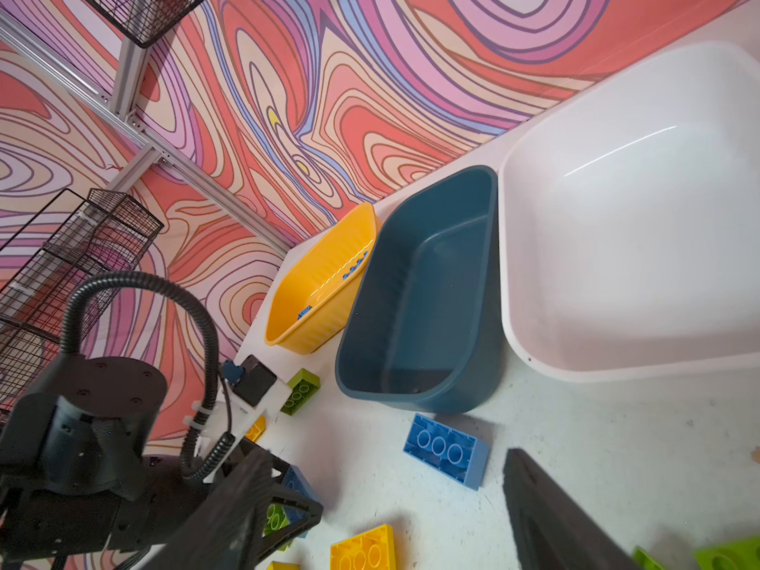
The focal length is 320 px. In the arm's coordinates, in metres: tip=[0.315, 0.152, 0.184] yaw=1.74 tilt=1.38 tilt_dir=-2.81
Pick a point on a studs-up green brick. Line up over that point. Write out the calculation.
Studs-up green brick: pixel (304, 383)
Going straight down, the gripper lands at: (579, 562)
Error right in the picture ≈ -0.263 m
Error up in the picture ≈ 0.208 m
Picture right, in the arm's axes = (cos(yaw), sin(yaw)) = (cos(1.74), sin(1.74)) = (-0.168, 0.986)
Picture up, in the arm's axes = (-sin(yaw), cos(yaw)) = (-0.986, -0.168)
Move = error right · picture right + error up · picture up = -0.263 · (-0.168, 0.986) + 0.208 · (-0.986, -0.168) = (-0.161, -0.294) m
Target = tip + move = (0.315, 0.152) + (-0.161, -0.294) = (0.154, -0.142) m
Distance to move = √((-0.161)² + (-0.294)²) = 0.335 m
Lined up already (within 0.02 m)? 0.335 ≥ 0.02, so no
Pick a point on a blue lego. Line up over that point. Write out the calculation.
Blue lego: pixel (453, 452)
Going straight down, the gripper lands at: (579, 562)
Error right in the picture ≈ -0.059 m
Error up in the picture ≈ 0.067 m
Picture right, in the arm's axes = (cos(yaw), sin(yaw)) = (cos(1.74), sin(1.74)) = (-0.168, 0.986)
Picture up, in the arm's axes = (-sin(yaw), cos(yaw)) = (-0.986, -0.168)
Move = error right · picture right + error up · picture up = -0.059 · (-0.168, 0.986) + 0.067 · (-0.986, -0.168) = (-0.056, -0.069) m
Target = tip + move = (0.315, 0.152) + (-0.056, -0.069) = (0.259, 0.083) m
Distance to move = √((-0.056)² + (-0.069)²) = 0.089 m
Lined up already (within 0.02 m)? 0.089 ≥ 0.02, so no
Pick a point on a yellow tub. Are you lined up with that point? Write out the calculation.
Yellow tub: pixel (320, 309)
Going straight down, the gripper lands at: (579, 562)
Error right in the picture ≈ -0.200 m
Error up in the picture ≈ 0.270 m
Picture right, in the arm's axes = (cos(yaw), sin(yaw)) = (cos(1.74), sin(1.74)) = (-0.168, 0.986)
Picture up, in the arm's axes = (-sin(yaw), cos(yaw)) = (-0.986, -0.168)
Move = error right · picture right + error up · picture up = -0.200 · (-0.168, 0.986) + 0.270 · (-0.986, -0.168) = (-0.233, -0.243) m
Target = tip + move = (0.315, 0.152) + (-0.233, -0.243) = (0.082, -0.091) m
Distance to move = √((-0.233)² + (-0.243)²) = 0.337 m
Lined up (within 0.02 m)? 0.337 ≥ 0.02, so no
